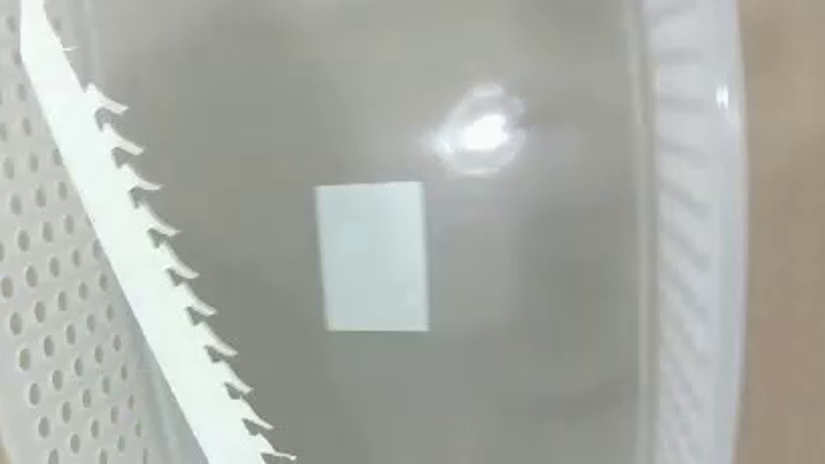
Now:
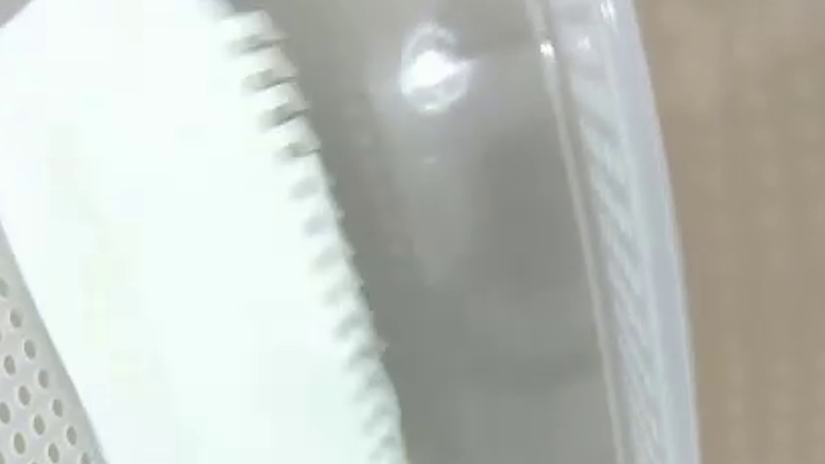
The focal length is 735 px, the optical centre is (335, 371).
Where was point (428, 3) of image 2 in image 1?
[548, 69]
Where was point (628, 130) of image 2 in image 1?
[722, 210]
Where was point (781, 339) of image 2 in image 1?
[795, 418]
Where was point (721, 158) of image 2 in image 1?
[771, 250]
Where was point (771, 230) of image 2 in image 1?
[803, 320]
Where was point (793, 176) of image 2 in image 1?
out of view
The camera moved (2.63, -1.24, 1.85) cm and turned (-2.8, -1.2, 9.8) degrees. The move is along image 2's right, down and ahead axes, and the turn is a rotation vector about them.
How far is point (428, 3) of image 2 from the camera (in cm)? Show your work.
Same point in image 1: (548, 69)
Lens distortion: too large to triangulate
Estimated depth ≈ 17.8 cm
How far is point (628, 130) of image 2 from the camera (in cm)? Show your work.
Same point in image 1: (722, 210)
Lens distortion: too large to triangulate
Estimated depth ≈ 11.3 cm
